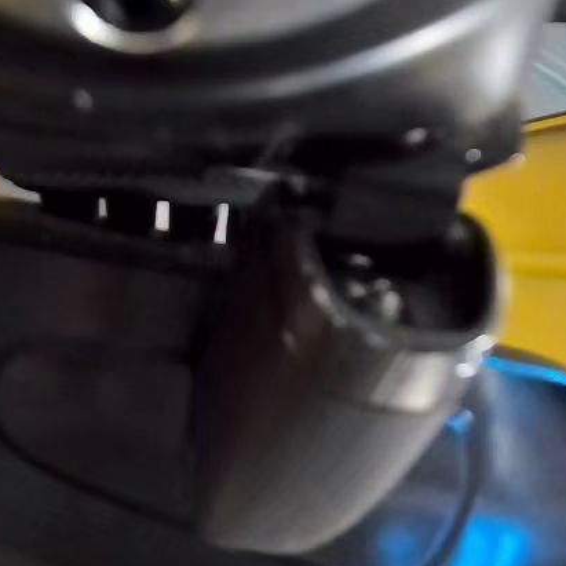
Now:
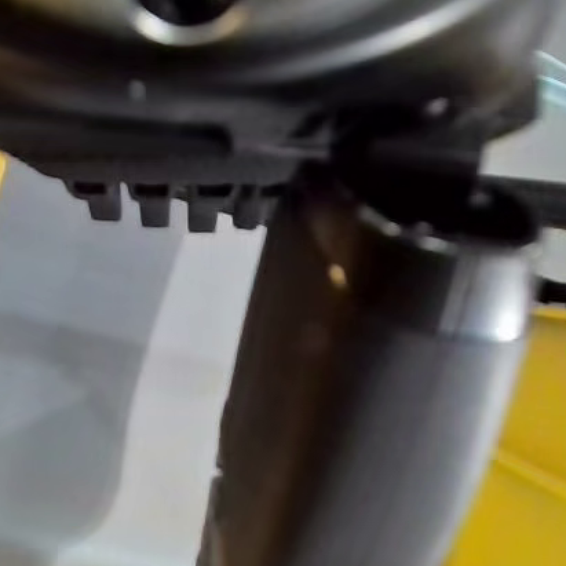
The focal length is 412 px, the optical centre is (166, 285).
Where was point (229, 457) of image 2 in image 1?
on the gripper
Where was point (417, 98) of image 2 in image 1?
on the gripper
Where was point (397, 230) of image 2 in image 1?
on the gripper
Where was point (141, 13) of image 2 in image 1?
moved
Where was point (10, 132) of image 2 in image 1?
on the gripper
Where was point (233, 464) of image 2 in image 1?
on the gripper
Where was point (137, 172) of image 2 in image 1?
on the gripper
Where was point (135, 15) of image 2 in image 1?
moved
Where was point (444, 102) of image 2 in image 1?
on the gripper
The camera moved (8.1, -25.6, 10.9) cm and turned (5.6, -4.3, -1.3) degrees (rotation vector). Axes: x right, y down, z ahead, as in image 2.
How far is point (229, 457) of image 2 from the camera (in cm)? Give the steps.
In image 1: it moves with the camera, so can't triangulate
Depth by eye ≈ 6.5 cm
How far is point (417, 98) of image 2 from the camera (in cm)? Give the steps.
In image 1: it moves with the camera, so can't triangulate
Depth by eye ≈ 4.7 cm
